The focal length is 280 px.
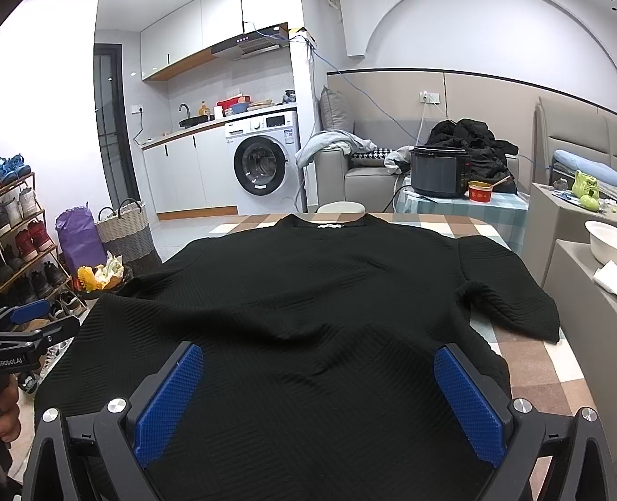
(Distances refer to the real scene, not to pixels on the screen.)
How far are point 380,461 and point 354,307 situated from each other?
0.673 ft

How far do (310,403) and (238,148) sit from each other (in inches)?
106.27

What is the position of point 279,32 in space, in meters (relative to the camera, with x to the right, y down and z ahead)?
(-0.323, -2.324, 2.252)

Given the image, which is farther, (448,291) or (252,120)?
(252,120)

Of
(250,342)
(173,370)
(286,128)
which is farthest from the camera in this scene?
(286,128)

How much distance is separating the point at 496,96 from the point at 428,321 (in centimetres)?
352.6

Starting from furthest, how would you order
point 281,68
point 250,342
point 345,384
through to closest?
point 281,68 → point 250,342 → point 345,384

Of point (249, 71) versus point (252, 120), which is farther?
point (249, 71)

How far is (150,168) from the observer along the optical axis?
3284 millimetres

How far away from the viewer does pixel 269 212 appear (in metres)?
2.783

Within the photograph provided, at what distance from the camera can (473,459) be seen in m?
0.132

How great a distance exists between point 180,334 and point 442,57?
359.8 centimetres

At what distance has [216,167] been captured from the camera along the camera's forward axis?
2.934 meters

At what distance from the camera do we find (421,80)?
2.590 meters

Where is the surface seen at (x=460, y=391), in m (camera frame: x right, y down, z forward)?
(0.056, 0.051, 0.080)

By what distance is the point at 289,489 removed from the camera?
0.137 meters

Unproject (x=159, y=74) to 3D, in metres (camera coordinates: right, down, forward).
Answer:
(-2.216, -2.660, 3.054)

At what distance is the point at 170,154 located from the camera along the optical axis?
121.51 inches

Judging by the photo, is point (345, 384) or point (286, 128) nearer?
point (345, 384)

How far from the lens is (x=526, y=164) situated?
2528 millimetres

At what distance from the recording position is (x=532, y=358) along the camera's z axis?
0.742 ft

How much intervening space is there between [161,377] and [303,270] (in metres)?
0.371

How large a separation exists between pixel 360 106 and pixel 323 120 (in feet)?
2.404
